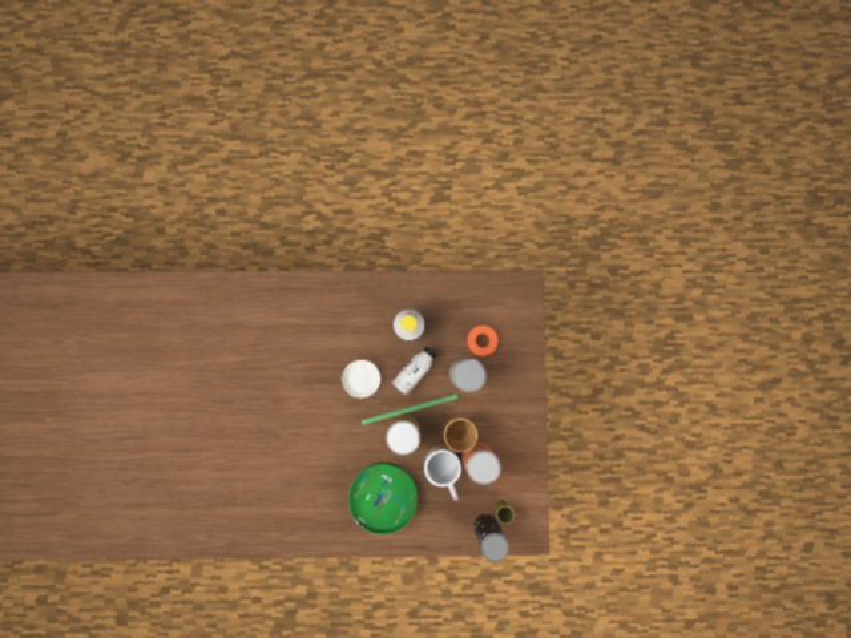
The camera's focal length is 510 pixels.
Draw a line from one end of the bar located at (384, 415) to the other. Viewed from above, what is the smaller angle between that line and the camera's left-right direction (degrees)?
15 deg
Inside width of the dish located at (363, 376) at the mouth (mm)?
79 mm
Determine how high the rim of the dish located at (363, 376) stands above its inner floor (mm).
12 mm
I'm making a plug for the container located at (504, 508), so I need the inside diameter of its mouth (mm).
32 mm
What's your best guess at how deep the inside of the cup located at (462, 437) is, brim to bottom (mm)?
87 mm
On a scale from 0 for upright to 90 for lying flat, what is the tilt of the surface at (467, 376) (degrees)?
90 deg
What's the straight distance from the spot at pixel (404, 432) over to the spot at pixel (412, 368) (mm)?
147 mm
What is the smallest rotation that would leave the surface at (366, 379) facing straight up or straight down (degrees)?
1 deg
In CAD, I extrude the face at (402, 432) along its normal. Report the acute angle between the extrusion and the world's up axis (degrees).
0 deg
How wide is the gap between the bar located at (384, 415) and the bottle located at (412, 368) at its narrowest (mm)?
28 mm
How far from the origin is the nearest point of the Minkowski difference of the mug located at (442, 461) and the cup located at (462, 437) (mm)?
11 mm
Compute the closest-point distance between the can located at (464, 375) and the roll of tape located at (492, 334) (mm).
17 mm
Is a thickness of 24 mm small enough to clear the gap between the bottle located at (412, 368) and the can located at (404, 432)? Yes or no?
Yes
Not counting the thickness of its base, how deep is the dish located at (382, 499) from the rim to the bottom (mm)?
25 mm
